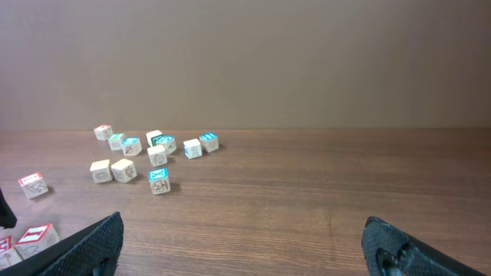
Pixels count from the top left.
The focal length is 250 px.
> Which side of the image is free of the small wooden cube located at [123, 169], right or left? Format: JSON
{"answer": "right"}
> Does a rightward nudge carry the small wooden cube located at [123, 169] away from the centre or toward the centre of the image? Format: JSON
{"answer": "toward the centre"}
> When painting this scene from back to front, would the red-lettered wooden cube located at [14, 257] be painted before the small wooden cube located at [123, 169]? Format: JSON
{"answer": "no"}
> In a nearest-first ordering of the small wooden cube located at [123, 169] and the red-lettered wooden cube located at [14, 257] by distance from the camera, would placing the red-lettered wooden cube located at [14, 257] first be wrong or correct? Format: JSON
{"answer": "correct"}
> Seen from the camera, to align the gripper with the red-lettered wooden cube located at [14, 257], should I move the gripper right or left? Format: JSON
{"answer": "left"}
> With pixel x growing to the right, is the red-lettered wooden cube located at [14, 257]'s x-coordinate smaller or larger than the gripper's in the camera image? Format: JSON
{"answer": "smaller"}
